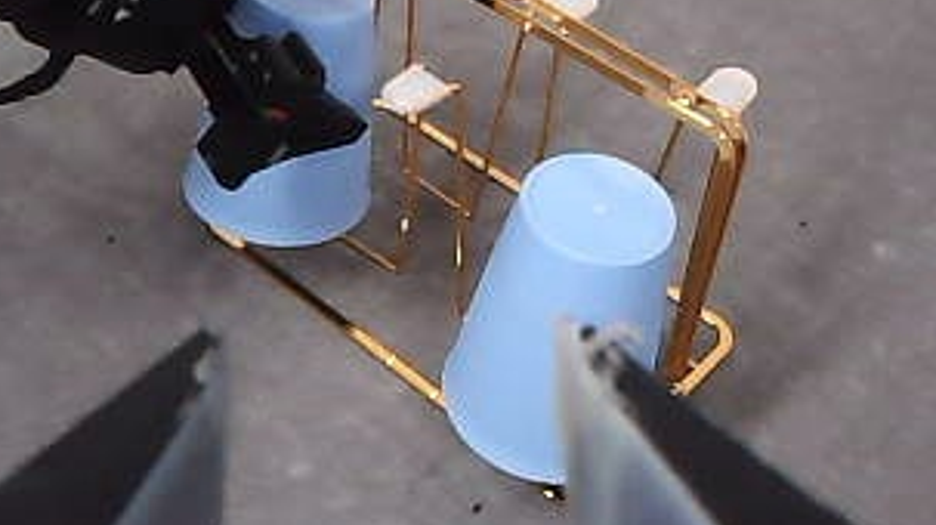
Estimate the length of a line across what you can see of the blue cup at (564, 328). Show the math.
Actual span ≈ 12.5 cm
Edges: (506, 472), (631, 166)
Span in the image = √((631 − 506)² + (472 − 166)²) = 331 px
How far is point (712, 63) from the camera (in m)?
0.771
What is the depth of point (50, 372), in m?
0.586
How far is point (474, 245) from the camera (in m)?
0.657
